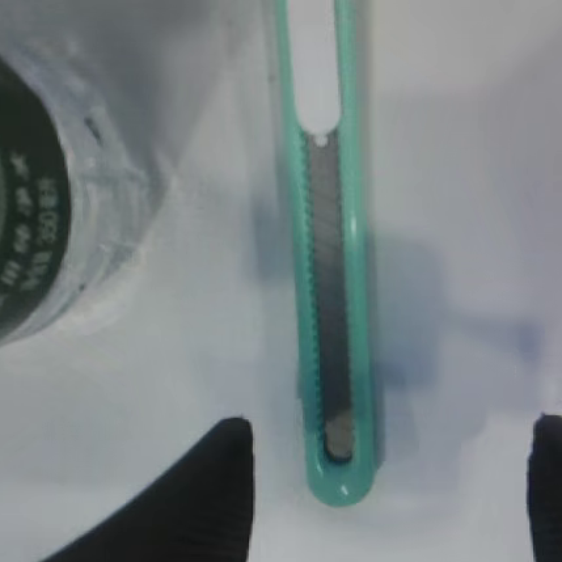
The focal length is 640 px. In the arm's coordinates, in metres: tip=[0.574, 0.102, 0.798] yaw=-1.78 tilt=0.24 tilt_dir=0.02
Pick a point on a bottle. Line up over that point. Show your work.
Bottle: at (53, 189)
Going straight down, the gripper lands at: (395, 416)
Error right in the picture ≈ -0.057 m
Error up in the picture ≈ 0.049 m
Picture right, in the arm's axes = (cos(yaw), sin(yaw)) = (cos(-1.78), sin(-1.78)) = (-0.208, -0.978)
Picture up, in the arm's axes = (-sin(yaw), cos(yaw)) = (0.978, -0.208)
Move = error right × picture right + error up × picture up = -0.057 × (-0.208, -0.978) + 0.049 × (0.978, -0.208) = (0.060, 0.046) m
New position = tip + move = (0.574, 0.102) + (0.060, 0.046) = (0.634, 0.148) m
Distance to move = √(0.060² + 0.046²) = 0.076 m
Lined up before the move (within 0.02 m)? 0.076 ≥ 0.02, so no
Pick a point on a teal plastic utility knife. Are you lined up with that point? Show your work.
Teal plastic utility knife: at (317, 29)
Going straight down, the gripper lands at: (395, 416)
Error right in the picture ≈ -0.018 m
Error up in the picture ≈ 0.083 m
Picture right, in the arm's axes = (cos(yaw), sin(yaw)) = (cos(-1.78), sin(-1.78)) = (-0.208, -0.978)
Picture up, in the arm's axes = (-sin(yaw), cos(yaw)) = (0.978, -0.208)
Move = error right × picture right + error up × picture up = -0.018 × (-0.208, -0.978) + 0.083 × (0.978, -0.208) = (0.085, 0.000) m
New position = tip + move = (0.574, 0.102) + (0.085, 0.000) = (0.659, 0.102) m
Distance to move = √(0.085² + 0.000²) = 0.085 m
Lined up (within 0.02 m)? 0.085 ≥ 0.02, so no
